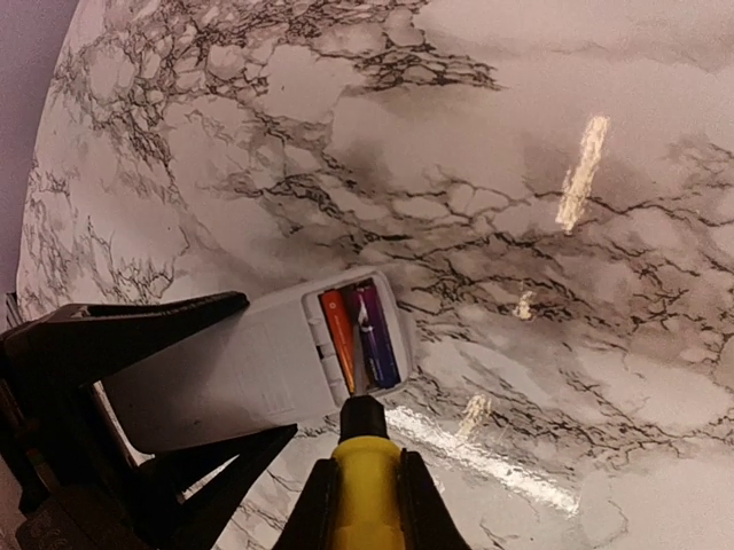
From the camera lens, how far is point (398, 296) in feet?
0.544

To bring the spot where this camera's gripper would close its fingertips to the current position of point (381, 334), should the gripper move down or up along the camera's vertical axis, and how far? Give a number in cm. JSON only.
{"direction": "up", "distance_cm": 2.7}

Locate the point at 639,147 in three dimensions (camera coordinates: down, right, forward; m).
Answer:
(-0.047, 0.105, 0.117)

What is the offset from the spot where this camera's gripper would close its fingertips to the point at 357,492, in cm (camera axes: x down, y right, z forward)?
(-0.3, -0.2, -1.6)

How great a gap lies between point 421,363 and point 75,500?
0.471 ft

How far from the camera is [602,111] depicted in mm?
122

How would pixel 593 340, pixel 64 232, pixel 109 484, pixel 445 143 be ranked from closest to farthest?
pixel 109 484 < pixel 593 340 < pixel 445 143 < pixel 64 232

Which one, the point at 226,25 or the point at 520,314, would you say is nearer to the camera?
the point at 520,314

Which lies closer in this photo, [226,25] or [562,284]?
[562,284]

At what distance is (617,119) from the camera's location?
11.9 centimetres

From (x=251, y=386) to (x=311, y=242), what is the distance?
0.072m

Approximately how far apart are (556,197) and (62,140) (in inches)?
18.15

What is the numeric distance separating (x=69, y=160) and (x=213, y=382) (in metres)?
0.335

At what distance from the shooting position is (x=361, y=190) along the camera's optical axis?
17.1cm

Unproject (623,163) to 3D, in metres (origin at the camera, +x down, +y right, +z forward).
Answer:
(-0.040, 0.098, 0.120)

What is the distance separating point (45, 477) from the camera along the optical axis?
0.284 ft

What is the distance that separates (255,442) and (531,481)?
121 millimetres

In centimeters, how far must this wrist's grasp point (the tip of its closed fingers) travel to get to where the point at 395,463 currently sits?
1.0

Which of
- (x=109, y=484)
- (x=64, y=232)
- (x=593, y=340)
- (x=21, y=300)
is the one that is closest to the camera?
(x=109, y=484)

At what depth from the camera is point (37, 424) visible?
8.8 cm

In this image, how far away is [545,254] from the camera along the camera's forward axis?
13.7 cm

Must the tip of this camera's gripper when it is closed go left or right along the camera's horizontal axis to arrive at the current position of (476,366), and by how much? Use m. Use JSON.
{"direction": "right", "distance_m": 0.045}

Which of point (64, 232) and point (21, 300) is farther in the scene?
point (21, 300)

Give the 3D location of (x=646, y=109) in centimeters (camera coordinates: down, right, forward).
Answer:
(-6.2, 10.9, 11.3)

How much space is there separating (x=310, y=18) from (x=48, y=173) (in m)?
0.381

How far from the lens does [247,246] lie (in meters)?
0.204

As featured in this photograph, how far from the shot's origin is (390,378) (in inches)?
6.01
